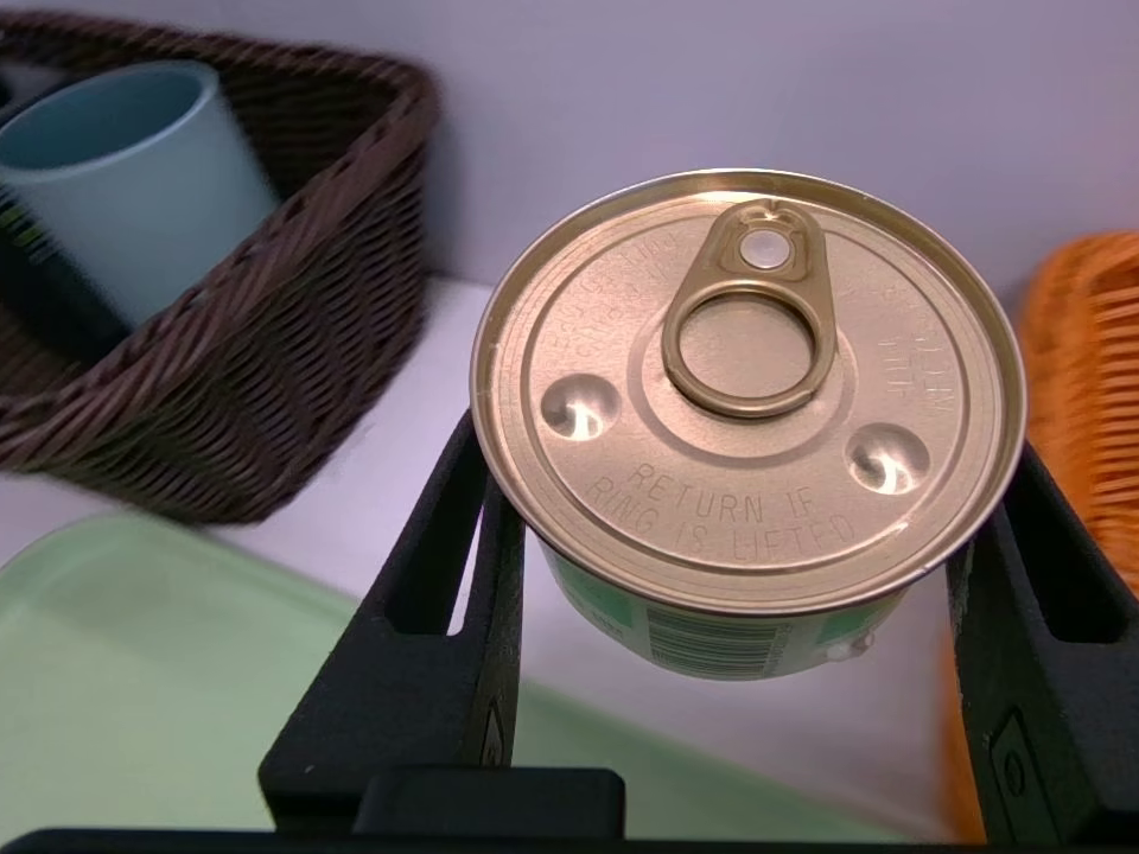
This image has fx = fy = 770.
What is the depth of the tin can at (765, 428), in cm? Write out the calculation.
Real size ≈ 6.6 cm
Edges: (552, 227), (921, 576)
Apparent size = √((921 - 552)² + (576 - 227)²) = 508 px
Depth = focal length · real size / apparent size = 770 · 6.6 / 508 = 10.0 cm
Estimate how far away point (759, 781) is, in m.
0.21
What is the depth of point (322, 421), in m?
0.29
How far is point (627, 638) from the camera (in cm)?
10.2
